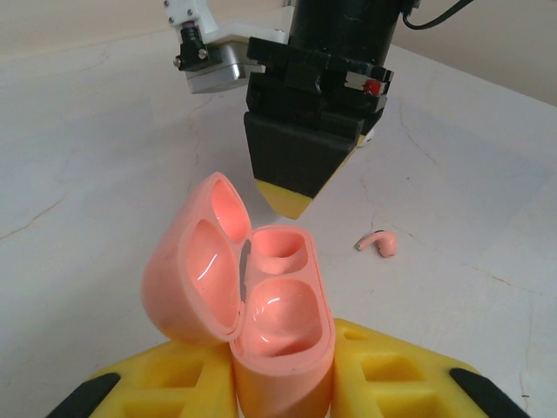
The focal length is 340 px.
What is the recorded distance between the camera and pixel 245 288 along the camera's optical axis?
0.262 ft

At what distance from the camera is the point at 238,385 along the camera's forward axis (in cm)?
6.9

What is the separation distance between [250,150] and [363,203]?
0.166m

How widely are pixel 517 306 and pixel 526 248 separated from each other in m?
0.072

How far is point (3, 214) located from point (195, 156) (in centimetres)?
16.2

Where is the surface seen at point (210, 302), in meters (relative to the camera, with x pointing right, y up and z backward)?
(-0.014, -0.019, -0.068)

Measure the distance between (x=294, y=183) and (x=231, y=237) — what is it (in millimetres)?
96

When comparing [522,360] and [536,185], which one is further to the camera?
[536,185]

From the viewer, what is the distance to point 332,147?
17.1 centimetres

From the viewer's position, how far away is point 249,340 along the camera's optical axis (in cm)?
7.0

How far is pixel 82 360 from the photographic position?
7.66 inches

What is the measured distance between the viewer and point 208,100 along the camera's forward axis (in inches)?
16.53

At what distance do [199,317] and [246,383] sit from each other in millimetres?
19

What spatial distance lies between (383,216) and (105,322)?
235 mm

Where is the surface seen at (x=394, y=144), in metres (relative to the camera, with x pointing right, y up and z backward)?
(0.136, 0.074, -0.401)

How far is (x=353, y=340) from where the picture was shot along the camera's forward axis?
0.074 meters

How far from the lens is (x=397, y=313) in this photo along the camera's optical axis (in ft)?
0.792

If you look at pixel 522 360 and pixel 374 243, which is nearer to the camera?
pixel 522 360

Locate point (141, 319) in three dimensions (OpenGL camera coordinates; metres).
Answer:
(-0.088, -0.071, -0.216)

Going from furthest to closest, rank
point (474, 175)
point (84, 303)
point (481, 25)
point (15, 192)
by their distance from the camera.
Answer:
1. point (481, 25)
2. point (474, 175)
3. point (15, 192)
4. point (84, 303)

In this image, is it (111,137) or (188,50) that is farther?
(111,137)

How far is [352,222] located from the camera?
301mm

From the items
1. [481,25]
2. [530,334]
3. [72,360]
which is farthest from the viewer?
[481,25]
